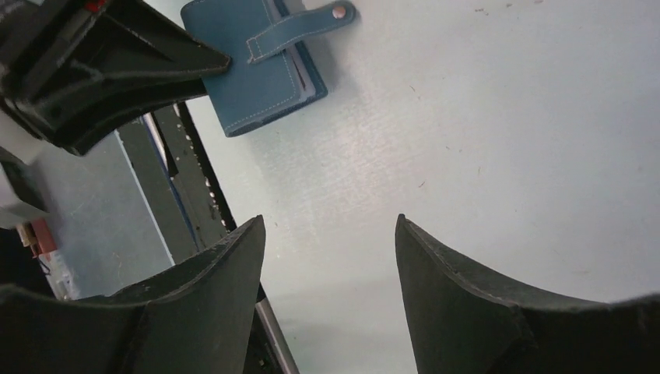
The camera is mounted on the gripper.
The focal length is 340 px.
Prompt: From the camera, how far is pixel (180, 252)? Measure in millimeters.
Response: ~419 mm

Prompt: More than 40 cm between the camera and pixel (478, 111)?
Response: No

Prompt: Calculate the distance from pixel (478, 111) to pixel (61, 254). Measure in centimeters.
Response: ~72.9 cm

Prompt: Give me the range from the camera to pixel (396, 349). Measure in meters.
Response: ~0.302 m

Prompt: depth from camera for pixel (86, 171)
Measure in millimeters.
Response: ~487 mm

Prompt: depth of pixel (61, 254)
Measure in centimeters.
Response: ~60.8 cm

